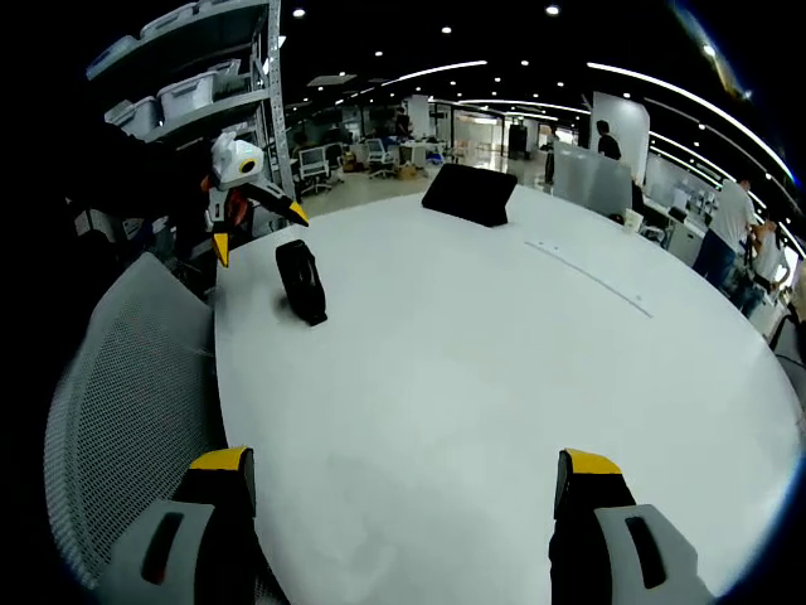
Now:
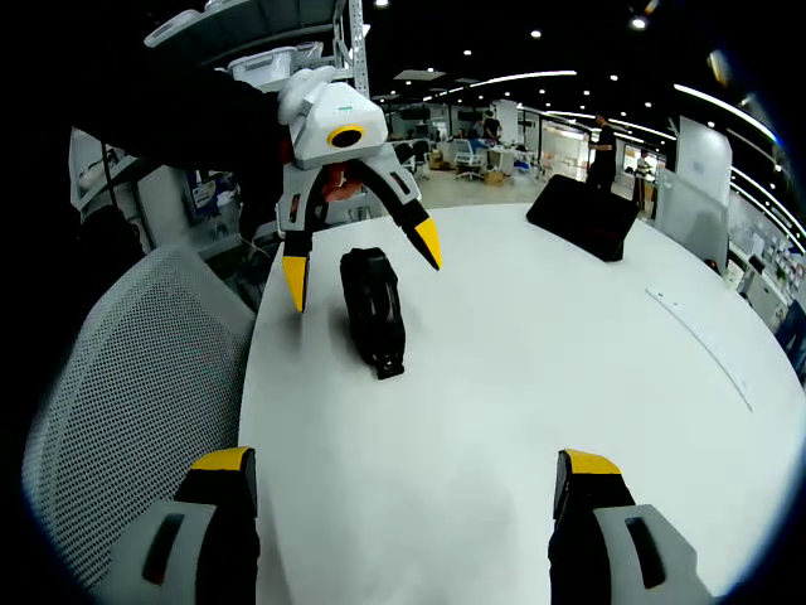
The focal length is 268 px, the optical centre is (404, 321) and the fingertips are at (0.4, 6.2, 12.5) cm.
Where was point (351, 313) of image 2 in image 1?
[287, 287]
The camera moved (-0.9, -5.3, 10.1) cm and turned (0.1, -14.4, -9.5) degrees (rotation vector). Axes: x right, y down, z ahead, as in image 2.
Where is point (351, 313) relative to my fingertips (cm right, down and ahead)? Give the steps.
Match in image 1: (287, 287)
Lens distortion: too large to triangulate
Estimated depth: about 23.3 cm
Right of the camera = (x - centre x) * depth / focal length = (351 - 404) * 23.3 / 268 = -4.6 cm
Down from the camera = (y - centre y) * depth / focal length = (313 - 321) * 23.3 / 268 = -0.7 cm
From the fingertips = (right, down, depth) - fingertips = (-4.6, -0.7, 23.3) - (0.4, 6.2, 12.5) = (-5.0, -6.9, 10.8) cm
Between the fingers? no
